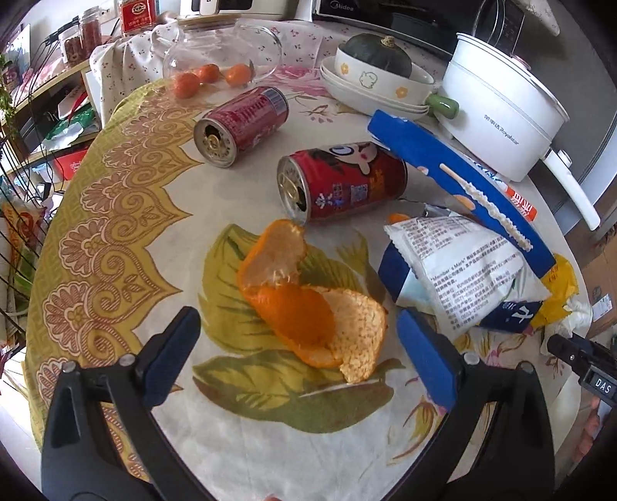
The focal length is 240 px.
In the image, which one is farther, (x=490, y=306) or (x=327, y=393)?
(x=327, y=393)

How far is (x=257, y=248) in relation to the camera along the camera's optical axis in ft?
0.379

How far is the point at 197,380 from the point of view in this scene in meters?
0.106

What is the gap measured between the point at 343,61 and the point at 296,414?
360 mm

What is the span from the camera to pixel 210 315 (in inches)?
5.04

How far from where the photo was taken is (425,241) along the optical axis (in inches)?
4.62

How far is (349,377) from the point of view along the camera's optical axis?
4.38 inches

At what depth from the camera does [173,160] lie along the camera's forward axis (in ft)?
0.639

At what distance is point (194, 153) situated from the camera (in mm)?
202

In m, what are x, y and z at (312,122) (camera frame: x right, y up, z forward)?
(0.017, 0.141, 0.253)

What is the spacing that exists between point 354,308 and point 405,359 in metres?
0.055

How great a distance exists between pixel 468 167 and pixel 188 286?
18.7cm

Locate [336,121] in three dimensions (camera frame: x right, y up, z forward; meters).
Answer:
(0.047, 0.147, 0.261)

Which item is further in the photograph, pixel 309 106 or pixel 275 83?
pixel 275 83

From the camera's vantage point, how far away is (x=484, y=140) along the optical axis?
23.8 cm

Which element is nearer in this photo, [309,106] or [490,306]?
[490,306]

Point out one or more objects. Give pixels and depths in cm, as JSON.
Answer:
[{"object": "red drink can", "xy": [347, 185], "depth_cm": 13.9}, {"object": "white snack wrapper", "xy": [467, 269], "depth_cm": 9.8}, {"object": "long blue carton", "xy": [463, 181], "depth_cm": 11.5}, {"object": "orange peel", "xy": [309, 304], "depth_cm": 11.7}]

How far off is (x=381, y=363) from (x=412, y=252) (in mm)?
69
